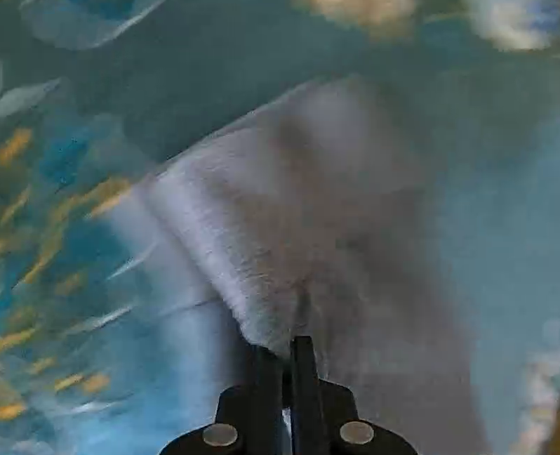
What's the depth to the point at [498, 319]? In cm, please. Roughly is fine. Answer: 29 cm
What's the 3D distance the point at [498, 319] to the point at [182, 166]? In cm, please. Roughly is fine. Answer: 25 cm
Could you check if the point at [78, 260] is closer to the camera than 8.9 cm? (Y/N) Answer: N
